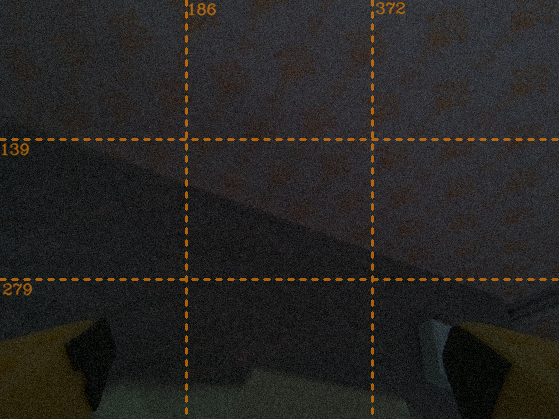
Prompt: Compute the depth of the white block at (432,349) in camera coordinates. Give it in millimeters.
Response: about 608 millimeters

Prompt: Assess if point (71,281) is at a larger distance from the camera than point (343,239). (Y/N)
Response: N

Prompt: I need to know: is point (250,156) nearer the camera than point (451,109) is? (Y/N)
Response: N

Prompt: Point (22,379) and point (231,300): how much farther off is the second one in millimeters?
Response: about 471 millimeters

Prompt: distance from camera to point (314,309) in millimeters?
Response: about 589 millimeters

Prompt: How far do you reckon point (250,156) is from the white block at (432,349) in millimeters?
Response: about 470 millimeters

